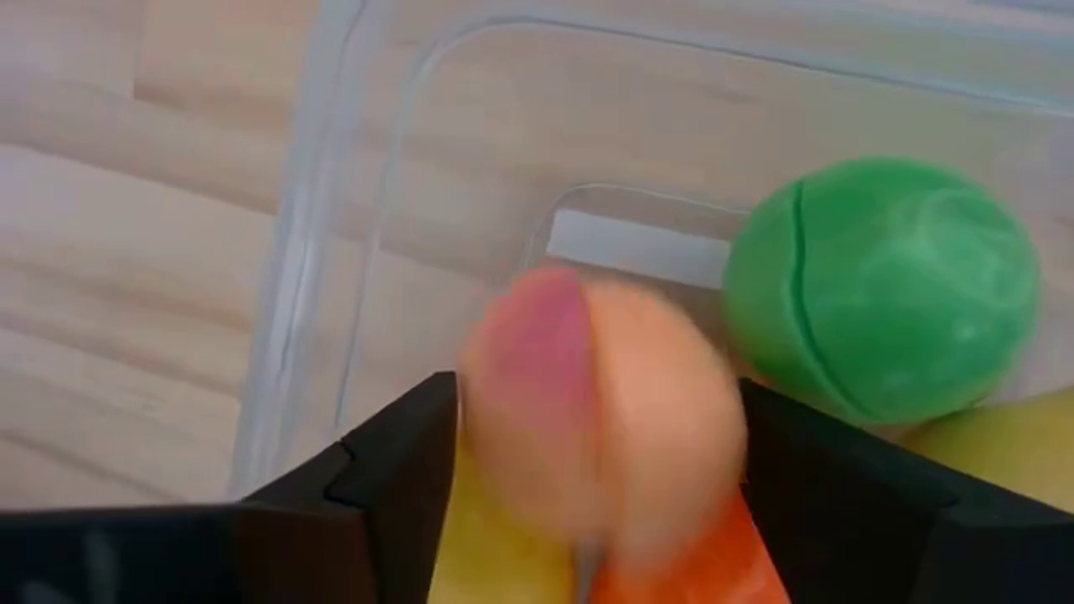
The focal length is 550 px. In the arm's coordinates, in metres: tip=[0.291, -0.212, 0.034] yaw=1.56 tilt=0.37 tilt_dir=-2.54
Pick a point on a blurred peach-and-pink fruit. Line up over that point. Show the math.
Blurred peach-and-pink fruit: pixel (604, 421)
Where the gripper would land: (584, 398)
Gap right in the image ≈ 0.005 m
Gap up in the image ≈ 0.000 m
Image right, in the arm's axes = (cos(yaw), sin(yaw)) = (cos(1.56), sin(1.56)) = (0.011, 1.000)
Image up, in the arm's axes = (-sin(yaw), cos(yaw)) = (-1.000, 0.011)
Move = gap right * image right + gap up * image up = 0.005 * (0.011, 1.000) + 0.000 * (-1.000, 0.011) = (0.000, 0.005) m
Goal = tip + move = (0.291, -0.212) + (0.000, 0.005) = (0.291, -0.207) m
Length of the move = sqrt(0.000^2 + 0.005^2) = 0.005 m
Lined up already (within 0.02 m)? 0.005 < 0.02, so yes
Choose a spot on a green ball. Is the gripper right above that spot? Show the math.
Green ball: pixel (881, 286)
Where the gripper would land: (584, 398)
Gap right in the image ≈ 0.051 m
Gap up in the image ≈ 0.023 m
Image right, in the arm's axes = (cos(yaw), sin(yaw)) = (cos(1.56), sin(1.56)) = (0.011, 1.000)
Image up, in the arm's axes = (-sin(yaw), cos(yaw)) = (-1.000, 0.011)
Move = gap right * image right + gap up * image up = 0.051 * (0.011, 1.000) + 0.023 * (-1.000, 0.011) = (-0.022, 0.051) m
Goal = tip + move = (0.291, -0.212) + (-0.022, 0.051) = (0.269, -0.161) m
Length of the move = sqrt((-0.022)^2 + 0.051^2) = 0.056 m
Lined up (within 0.02 m)? 0.056 >= 0.02, so no
